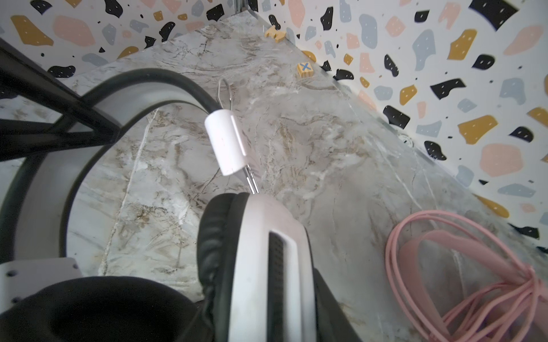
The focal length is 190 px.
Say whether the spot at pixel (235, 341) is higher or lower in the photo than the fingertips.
lower

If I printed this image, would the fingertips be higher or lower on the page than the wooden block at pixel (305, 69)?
lower

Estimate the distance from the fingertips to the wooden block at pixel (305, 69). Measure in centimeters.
~44.7 cm

